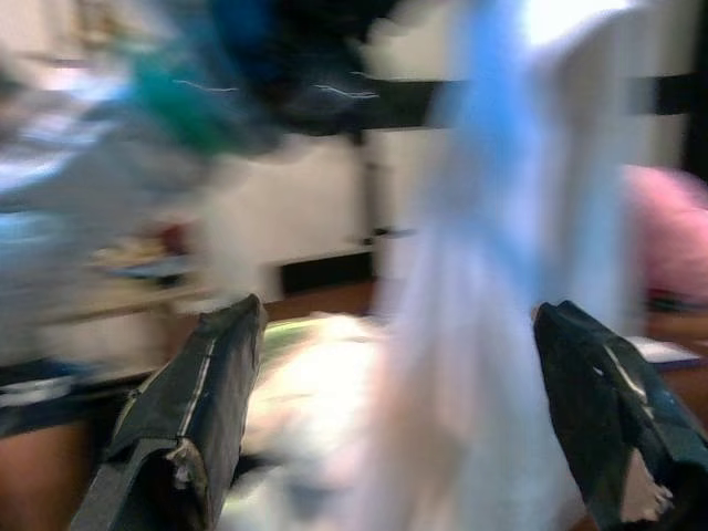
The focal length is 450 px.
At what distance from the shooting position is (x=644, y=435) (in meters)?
0.07

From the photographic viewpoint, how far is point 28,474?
80.7cm

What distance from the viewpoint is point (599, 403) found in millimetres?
77

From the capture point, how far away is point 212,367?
7.7cm

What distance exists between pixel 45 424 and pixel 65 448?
6.9 cm

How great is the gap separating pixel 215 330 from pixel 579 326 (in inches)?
2.90

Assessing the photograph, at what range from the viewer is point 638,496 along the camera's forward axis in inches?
2.67

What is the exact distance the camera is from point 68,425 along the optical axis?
87.4 cm

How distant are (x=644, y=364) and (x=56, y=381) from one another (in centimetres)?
109.2

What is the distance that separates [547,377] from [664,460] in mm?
33

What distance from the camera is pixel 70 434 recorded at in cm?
86.9

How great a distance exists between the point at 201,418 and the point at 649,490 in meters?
0.07

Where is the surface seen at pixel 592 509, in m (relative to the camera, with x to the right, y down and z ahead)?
(0.041, 0.044, 0.077)

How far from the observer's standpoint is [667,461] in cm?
6.4

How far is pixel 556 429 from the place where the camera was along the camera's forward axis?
92 mm

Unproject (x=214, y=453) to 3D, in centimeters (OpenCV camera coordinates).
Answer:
(-2.3, 3.1, 7.1)

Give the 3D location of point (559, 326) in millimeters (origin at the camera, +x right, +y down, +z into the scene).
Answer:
(43, 14, 93)

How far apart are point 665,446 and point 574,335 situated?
0.03 m
